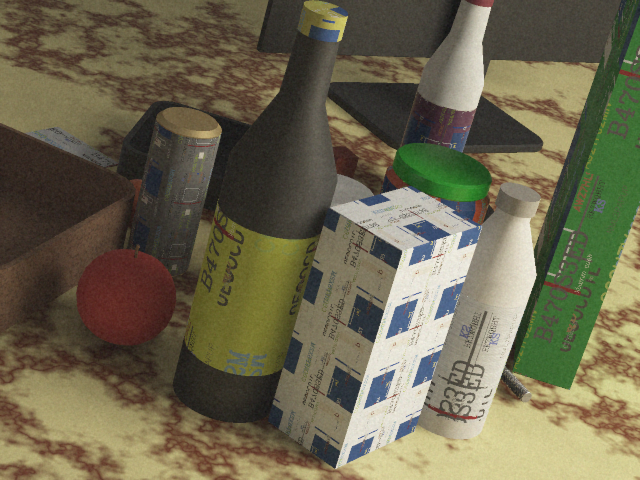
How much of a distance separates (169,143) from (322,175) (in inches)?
8.59

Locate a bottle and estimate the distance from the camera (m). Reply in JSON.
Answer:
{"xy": [484, 319], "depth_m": 1.120}

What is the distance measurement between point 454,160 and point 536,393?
0.203m

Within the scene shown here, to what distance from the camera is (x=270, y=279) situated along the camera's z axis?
1058 millimetres

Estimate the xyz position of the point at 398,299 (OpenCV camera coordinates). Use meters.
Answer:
(0.053, 0.040, 1.040)

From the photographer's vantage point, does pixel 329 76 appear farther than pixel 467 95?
No

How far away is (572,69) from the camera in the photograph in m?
2.097

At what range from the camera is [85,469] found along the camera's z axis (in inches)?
39.90

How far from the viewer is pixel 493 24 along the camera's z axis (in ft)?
5.606

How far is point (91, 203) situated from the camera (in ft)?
4.298

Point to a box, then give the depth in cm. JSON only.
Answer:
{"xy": [372, 323], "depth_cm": 104.1}

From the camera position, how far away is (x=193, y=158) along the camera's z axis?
4.014 ft

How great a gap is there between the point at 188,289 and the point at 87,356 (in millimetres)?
152

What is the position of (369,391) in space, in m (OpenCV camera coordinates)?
(0.034, 0.104, 1.071)

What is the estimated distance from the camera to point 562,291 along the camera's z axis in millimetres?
1246

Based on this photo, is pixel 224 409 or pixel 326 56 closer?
pixel 326 56

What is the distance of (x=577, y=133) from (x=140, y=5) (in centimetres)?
70.7

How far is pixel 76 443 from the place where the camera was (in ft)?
3.401

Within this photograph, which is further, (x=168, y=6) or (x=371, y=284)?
(x=168, y=6)
